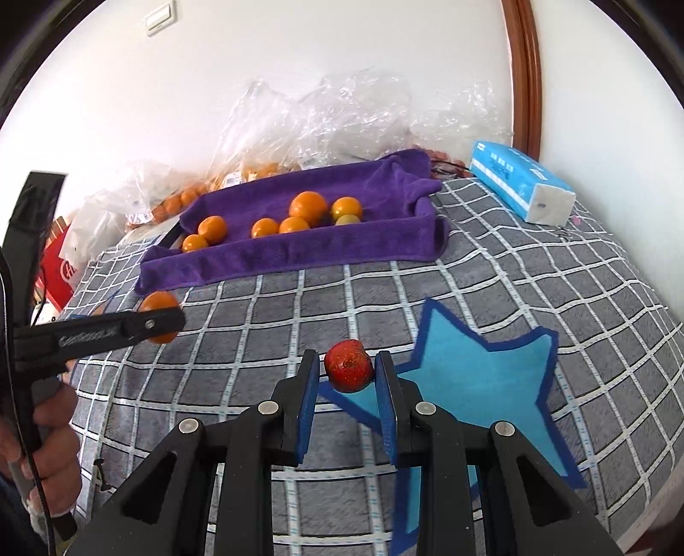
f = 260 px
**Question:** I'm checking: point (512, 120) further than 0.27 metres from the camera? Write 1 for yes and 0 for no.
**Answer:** 1

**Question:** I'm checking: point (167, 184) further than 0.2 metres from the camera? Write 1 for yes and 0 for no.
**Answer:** 1

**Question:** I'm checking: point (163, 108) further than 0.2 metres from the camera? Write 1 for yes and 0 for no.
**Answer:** 1

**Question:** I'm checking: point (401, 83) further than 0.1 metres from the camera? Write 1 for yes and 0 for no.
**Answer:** 1

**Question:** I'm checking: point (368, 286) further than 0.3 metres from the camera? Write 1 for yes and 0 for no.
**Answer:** 0

